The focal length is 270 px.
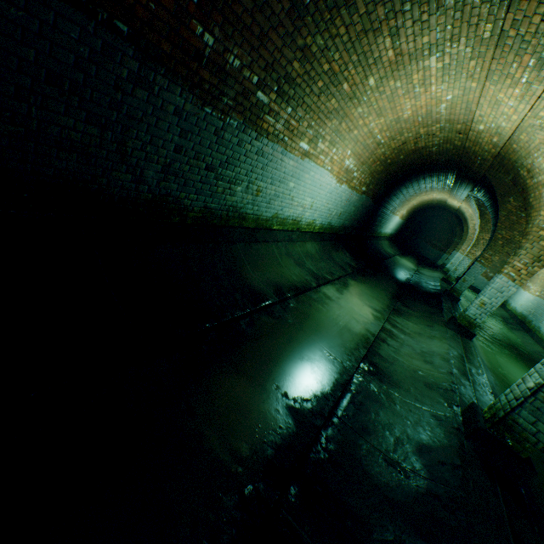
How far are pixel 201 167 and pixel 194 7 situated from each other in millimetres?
1560

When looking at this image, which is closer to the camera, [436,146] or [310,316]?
[310,316]

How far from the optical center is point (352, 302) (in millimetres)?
6879

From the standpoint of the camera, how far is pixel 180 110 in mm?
2939

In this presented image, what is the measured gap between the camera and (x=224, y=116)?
3398mm

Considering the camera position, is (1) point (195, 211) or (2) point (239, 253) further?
(2) point (239, 253)

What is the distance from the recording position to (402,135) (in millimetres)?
7301

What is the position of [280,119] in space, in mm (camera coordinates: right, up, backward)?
(137, 2336, -4164)

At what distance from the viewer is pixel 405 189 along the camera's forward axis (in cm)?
1381

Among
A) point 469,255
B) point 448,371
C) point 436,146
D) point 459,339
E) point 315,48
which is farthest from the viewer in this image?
point 469,255

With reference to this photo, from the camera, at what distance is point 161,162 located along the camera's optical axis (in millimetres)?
3164

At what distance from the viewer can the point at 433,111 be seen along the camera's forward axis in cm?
617

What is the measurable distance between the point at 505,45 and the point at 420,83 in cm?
156

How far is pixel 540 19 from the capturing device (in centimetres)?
302

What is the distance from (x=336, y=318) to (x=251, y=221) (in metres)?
2.61

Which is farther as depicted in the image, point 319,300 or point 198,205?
point 319,300

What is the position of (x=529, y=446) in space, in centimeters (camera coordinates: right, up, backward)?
(287, -195, -303)

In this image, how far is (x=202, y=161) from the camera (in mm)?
3584

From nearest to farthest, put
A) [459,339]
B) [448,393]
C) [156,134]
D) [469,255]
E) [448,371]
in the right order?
[156,134], [448,393], [448,371], [459,339], [469,255]

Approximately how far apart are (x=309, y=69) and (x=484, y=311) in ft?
23.6

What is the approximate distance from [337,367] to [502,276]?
18.8ft

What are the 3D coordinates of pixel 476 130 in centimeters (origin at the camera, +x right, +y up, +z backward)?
(478, 331, -636)

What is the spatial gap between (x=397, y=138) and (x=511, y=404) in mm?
6720
